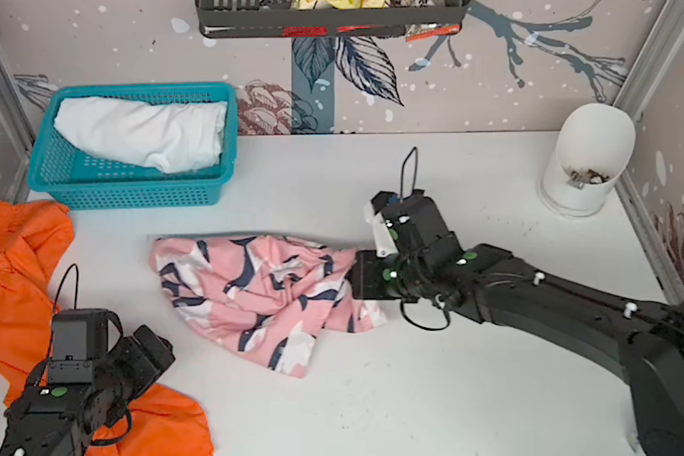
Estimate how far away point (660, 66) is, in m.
1.115
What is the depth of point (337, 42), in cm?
114.8
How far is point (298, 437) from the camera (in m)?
0.864
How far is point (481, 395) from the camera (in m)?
0.916
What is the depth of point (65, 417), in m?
0.593
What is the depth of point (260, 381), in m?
0.915
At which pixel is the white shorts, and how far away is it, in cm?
(177, 137), 115.1 cm
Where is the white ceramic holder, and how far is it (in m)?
(595, 146), 1.051 m
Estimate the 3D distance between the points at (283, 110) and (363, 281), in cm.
53.8
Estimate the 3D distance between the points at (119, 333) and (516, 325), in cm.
45.1
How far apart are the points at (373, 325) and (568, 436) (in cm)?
31.0
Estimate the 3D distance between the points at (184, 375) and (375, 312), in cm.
30.3
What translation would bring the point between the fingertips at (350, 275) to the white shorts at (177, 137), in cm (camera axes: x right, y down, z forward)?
-30.1, -22.6, 23.5
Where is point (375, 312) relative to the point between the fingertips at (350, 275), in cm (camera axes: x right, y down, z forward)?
3.4, 5.0, -2.5
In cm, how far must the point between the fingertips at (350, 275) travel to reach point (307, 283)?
6.6
